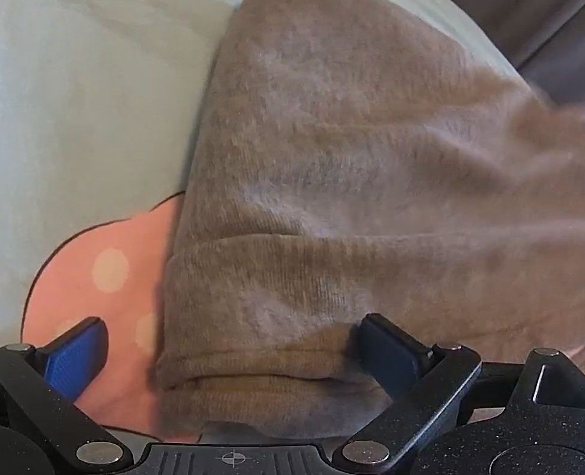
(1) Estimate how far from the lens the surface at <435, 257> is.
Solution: about 165 mm
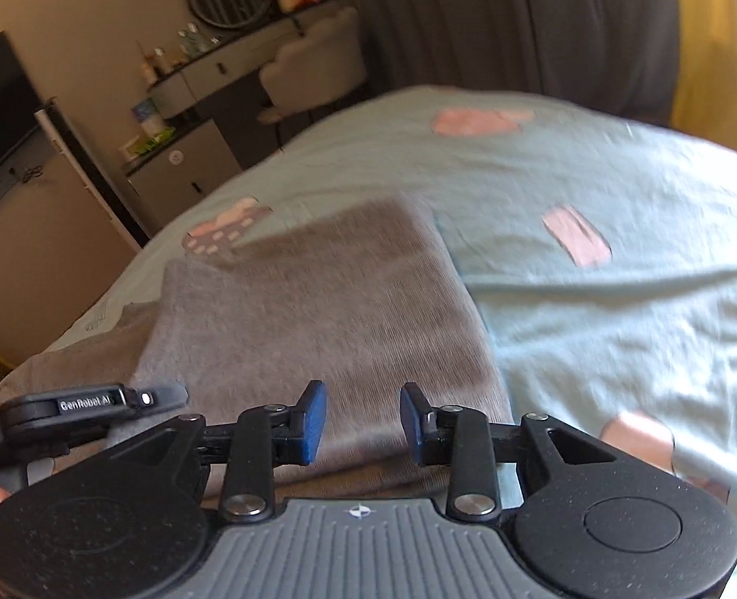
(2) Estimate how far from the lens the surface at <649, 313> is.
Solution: about 194 mm
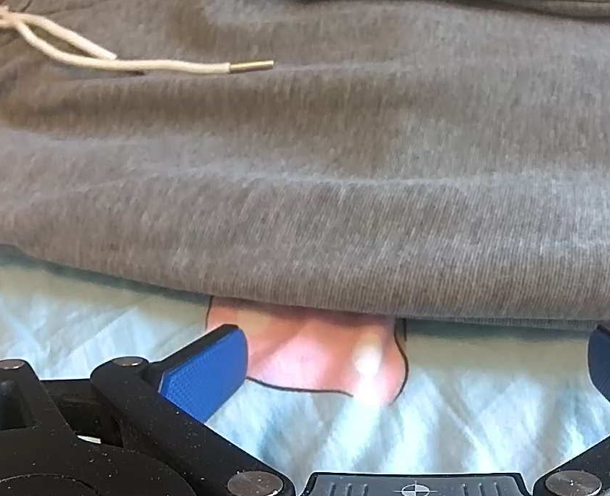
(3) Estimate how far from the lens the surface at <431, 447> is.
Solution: about 181 mm
